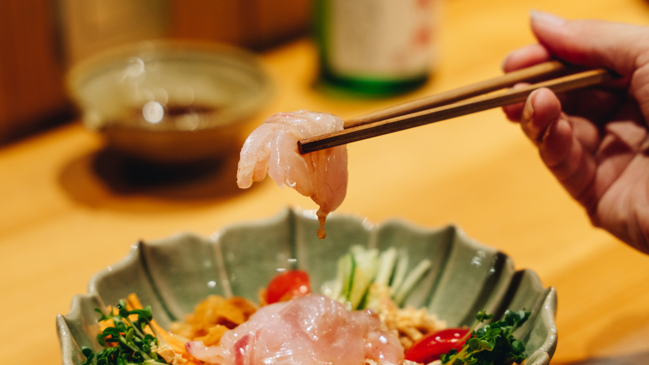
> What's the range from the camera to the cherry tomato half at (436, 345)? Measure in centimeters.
40.8 cm
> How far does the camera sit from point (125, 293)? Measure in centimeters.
42.5 cm
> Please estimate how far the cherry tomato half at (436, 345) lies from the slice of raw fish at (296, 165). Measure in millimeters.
102 mm
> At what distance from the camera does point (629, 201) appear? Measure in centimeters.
46.4 cm
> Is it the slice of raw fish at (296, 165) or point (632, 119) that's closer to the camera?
the slice of raw fish at (296, 165)
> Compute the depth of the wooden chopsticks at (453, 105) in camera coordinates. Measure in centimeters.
39.8 cm
